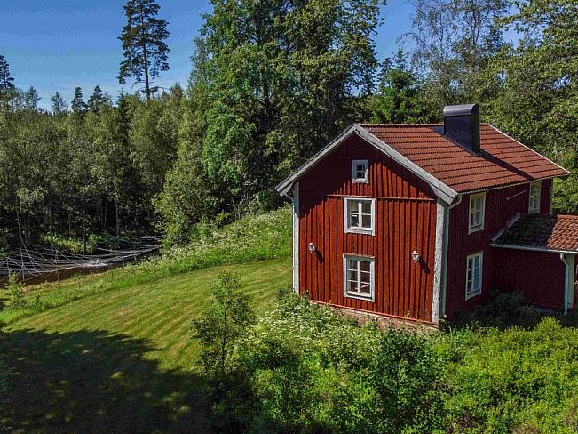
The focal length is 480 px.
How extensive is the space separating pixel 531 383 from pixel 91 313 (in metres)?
16.4

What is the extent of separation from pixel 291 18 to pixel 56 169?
90.0ft

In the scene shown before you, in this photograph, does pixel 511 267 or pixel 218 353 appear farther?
pixel 511 267

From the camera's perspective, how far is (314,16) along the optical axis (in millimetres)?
31466

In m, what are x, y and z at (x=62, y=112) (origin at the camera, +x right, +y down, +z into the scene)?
(-36.13, -16.64, 75.36)

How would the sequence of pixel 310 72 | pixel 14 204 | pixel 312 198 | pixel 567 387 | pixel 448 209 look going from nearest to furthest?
pixel 567 387
pixel 448 209
pixel 312 198
pixel 310 72
pixel 14 204

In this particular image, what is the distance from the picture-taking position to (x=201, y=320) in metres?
12.6

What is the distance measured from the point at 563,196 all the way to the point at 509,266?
10.4 metres

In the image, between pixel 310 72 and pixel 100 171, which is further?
pixel 100 171

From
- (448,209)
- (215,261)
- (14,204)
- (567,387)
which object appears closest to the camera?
(567,387)

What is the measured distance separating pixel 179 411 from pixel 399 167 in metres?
9.45

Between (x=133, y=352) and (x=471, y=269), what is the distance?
11.5 metres

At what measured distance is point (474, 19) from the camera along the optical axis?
3493cm

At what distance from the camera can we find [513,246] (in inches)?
647

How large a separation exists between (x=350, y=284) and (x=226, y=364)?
5881mm

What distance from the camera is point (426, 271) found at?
14747mm

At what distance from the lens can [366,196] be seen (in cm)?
1575

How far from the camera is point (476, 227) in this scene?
52.9ft

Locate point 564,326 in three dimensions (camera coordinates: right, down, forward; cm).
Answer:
(855, 341, 1508)

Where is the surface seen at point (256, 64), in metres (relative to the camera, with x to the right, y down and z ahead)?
(-2.21, -10.19, 31.99)

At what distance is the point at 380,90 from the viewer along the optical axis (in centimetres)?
3875

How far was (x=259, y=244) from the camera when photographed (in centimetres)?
2777

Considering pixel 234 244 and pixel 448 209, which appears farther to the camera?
pixel 234 244
